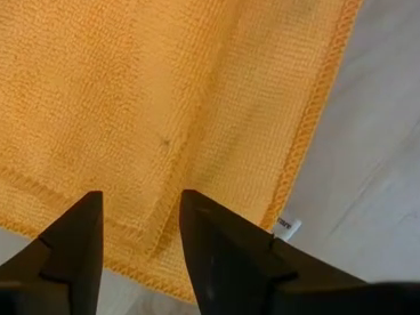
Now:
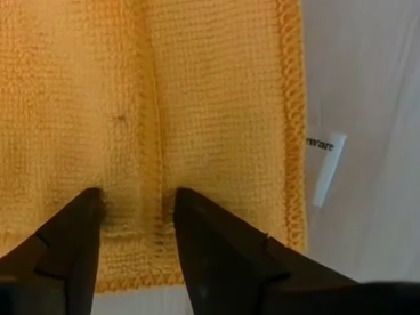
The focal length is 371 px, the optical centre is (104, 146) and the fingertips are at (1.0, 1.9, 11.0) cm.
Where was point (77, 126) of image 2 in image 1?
[133, 134]
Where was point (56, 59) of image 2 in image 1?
[139, 82]
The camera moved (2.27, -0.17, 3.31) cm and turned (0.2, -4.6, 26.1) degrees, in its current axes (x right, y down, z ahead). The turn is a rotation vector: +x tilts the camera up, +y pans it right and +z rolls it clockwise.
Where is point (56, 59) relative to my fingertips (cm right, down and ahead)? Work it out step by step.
Same point in image 1: (139, 82)
Lens distortion: small
Corrected for the turn = (139, 82) rotated by (-0.2, 4.6, -26.1) degrees = (136, 67)
Parallax in x = 136 - 56 = 80 px
Pixels from centre = 136 - 104 = 32 px
Depth = (focal length * move right - pixels from centre * move ahead) / parallax = (371 * 2.27 - 32 * 3.31) / 80 = (842.17 - 105.92) / 80 = 736.25 / 80 = 9.2 cm
Right of the camera = (x - centre x) * depth / focal length = (56 - 104) * 9.2 / 371 = -1.2 cm
Down from the camera = (y - centre y) * depth / focal length = (59 - 146) * 9.2 / 371 = -2.2 cm
From the fingertips = (right, down, depth) - fingertips = (-1.2, -2.2, 9.2) - (1.0, 1.9, 11.0) = (-2.2, -4.1, -1.8) cm
Between the fingers? no
